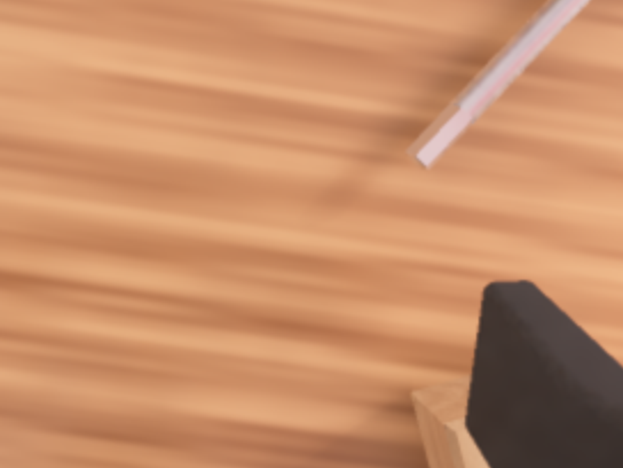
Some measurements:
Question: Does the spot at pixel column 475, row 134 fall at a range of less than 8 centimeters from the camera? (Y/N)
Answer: N

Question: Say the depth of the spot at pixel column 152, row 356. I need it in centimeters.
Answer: Looks like 14.9 centimeters.

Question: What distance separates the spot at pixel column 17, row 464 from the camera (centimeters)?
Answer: About 14.7 centimeters from the camera.

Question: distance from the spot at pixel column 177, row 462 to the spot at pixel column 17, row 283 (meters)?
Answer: Straight line: 0.039 meters.

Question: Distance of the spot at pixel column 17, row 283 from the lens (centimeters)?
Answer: The depth is 14.3 centimeters.

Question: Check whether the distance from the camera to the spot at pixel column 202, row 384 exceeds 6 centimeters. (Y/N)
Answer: Y

